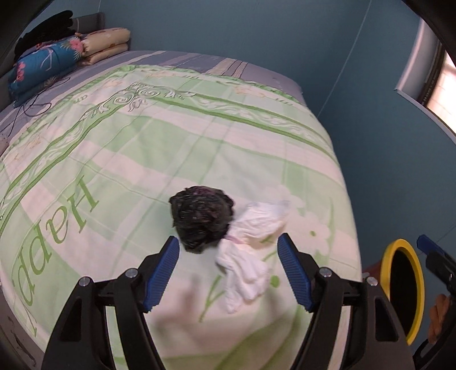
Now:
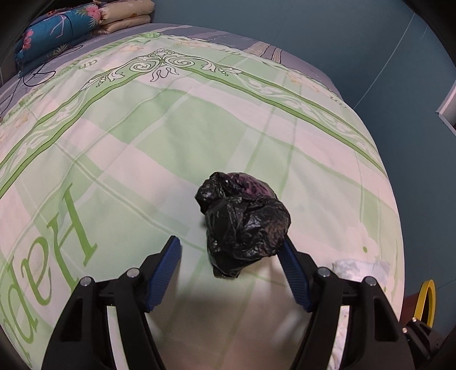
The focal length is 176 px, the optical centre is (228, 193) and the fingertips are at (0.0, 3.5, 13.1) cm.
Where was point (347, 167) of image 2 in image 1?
[272, 148]
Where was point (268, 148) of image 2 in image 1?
[202, 144]
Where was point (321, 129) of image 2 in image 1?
[254, 125]
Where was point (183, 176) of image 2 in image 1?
[148, 166]
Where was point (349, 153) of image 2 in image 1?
[278, 138]
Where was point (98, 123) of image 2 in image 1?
[96, 142]
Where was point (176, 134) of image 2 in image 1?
[144, 144]
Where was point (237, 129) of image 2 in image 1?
[183, 136]
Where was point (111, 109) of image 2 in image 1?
[103, 132]
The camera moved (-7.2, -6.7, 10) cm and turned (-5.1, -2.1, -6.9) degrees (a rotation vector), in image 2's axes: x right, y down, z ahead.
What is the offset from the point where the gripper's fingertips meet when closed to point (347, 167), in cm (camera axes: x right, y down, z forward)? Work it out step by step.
Same point in image 1: (272, 148)
Lens distortion: too large to triangulate
Depth by eye ~ 22.6 cm
Right of the camera ~ 18.7 cm
Down from the camera ~ -4.1 cm
From the fingertips = (right, down, depth) - fingertips = (18.7, -4.1, 22.6) - (0.0, 3.5, 13.1) = (18.7, -7.6, 9.5) cm
Between the fingers? no
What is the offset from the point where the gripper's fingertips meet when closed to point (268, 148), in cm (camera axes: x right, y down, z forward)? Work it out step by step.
Same point in image 1: (202, 144)
Lens distortion: small
With the camera's turn undone = (202, 144) rotated by (5.1, 2.1, 6.9) degrees = (215, 124)
Parallax in x = 215 - 268 = -53 px
Pixels from centre = 215 - 228 = -13 px
Depth = (focal length * move right - pixels from centre * move ahead) / parallax = (176 * (-7.2) - (-13) * 10) / (-53) = (-1267.2 - (-130)) / (-53) = -1137.2 / (-53) = 21.5 cm
Right of the camera ~ 5.2 cm
Down from the camera ~ -5.8 cm
From the fingertips = (right, down, depth) - fingertips = (5.2, -5.8, 21.5) - (0.0, 3.5, 13.1) = (5.2, -9.3, 8.4) cm
Between the fingers? no
